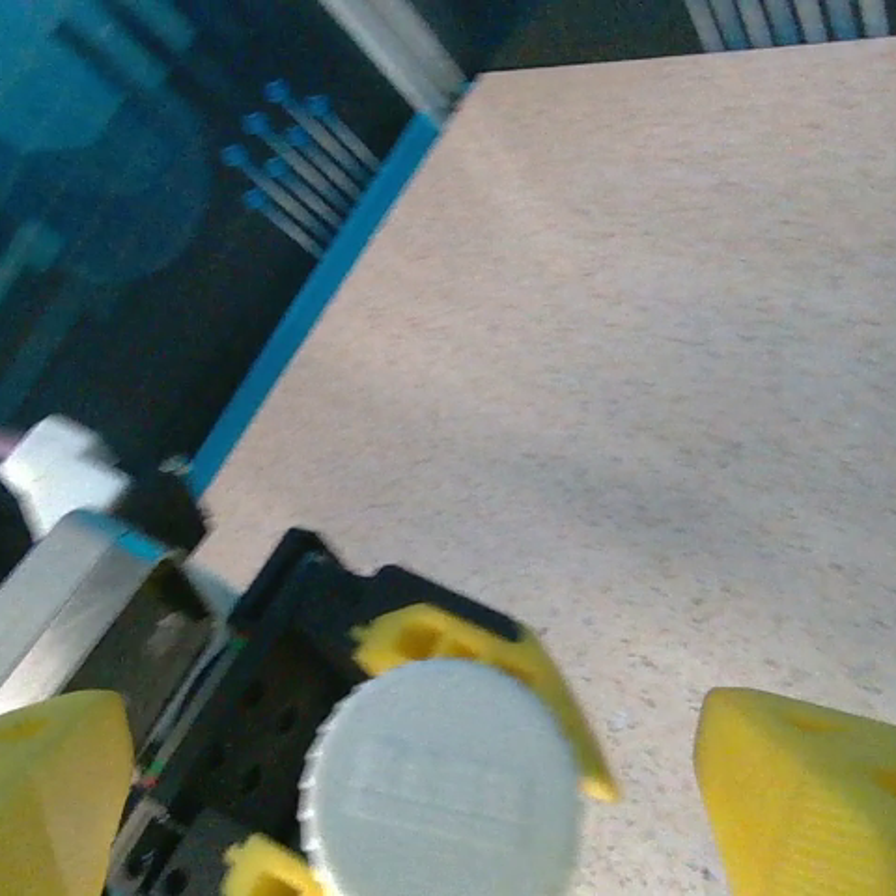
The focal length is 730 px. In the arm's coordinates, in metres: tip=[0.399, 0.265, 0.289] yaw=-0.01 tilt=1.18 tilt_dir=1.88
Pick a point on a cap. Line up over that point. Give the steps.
Cap: at (445, 786)
Going straight down, the gripper lands at: (497, 756)
Error right in the image ≈ -0.008 m
Error up in the image ≈ -0.004 m
Image right, in the arm's axes = (cos(yaw), sin(yaw)) = (cos(-0.01), sin(-0.01)) = (1.000, -0.010)
Image up, in the arm's axes = (-sin(yaw), cos(yaw)) = (0.010, 1.000)
Move = error right · image right + error up · image up = -0.008 · (1.000, -0.010) + (-0.004) · (0.010, 1.000) = (-0.008, -0.004) m
New position = tip + move = (0.399, 0.265) + (-0.008, -0.004) = (0.391, 0.261) m
Distance to move = √((-0.008)² + (-0.004)²) = 0.009 m
Already lined up (within 0.02 m)? 0.009 < 0.02, so yes
